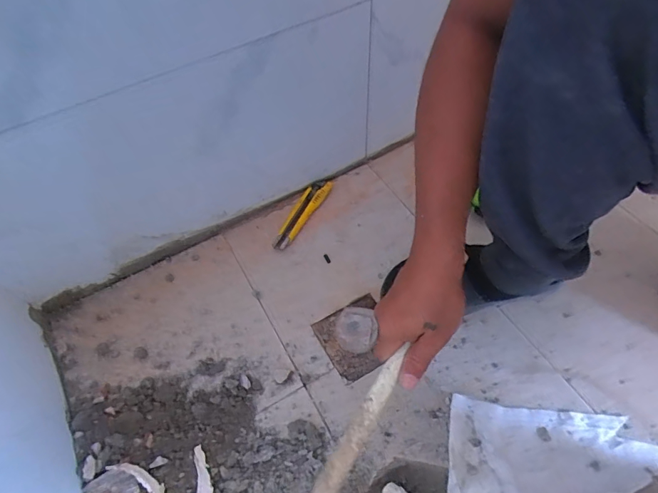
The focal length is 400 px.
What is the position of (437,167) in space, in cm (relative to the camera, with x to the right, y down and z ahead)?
(10.6, -7.8, 39.0)

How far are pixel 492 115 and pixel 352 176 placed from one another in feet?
1.475

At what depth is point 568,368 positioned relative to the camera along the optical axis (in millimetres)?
536

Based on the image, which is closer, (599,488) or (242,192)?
(599,488)

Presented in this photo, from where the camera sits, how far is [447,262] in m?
0.380

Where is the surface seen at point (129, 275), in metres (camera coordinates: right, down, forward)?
(-0.333, 0.048, 0.668)

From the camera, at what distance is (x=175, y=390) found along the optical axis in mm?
550

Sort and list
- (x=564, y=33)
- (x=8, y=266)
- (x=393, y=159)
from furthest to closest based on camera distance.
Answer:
(x=393, y=159) → (x=8, y=266) → (x=564, y=33)

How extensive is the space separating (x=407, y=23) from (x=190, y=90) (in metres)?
0.328

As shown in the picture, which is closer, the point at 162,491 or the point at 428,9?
the point at 162,491

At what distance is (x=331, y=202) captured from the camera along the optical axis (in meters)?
0.716

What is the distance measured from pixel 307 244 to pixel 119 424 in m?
0.367

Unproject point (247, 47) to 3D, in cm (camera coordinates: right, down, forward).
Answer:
(-9.8, -24.0, 48.2)

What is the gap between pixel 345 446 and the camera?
0.375 m

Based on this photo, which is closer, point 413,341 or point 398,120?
point 413,341

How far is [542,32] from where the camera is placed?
23.0cm

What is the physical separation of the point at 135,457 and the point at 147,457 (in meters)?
0.014

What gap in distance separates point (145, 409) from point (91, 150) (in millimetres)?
339

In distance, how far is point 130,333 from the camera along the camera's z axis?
610mm

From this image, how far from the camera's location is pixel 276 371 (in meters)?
0.556

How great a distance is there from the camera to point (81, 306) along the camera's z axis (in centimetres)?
64.7

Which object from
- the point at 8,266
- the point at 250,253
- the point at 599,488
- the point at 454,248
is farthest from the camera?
the point at 250,253

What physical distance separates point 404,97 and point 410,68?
49 mm
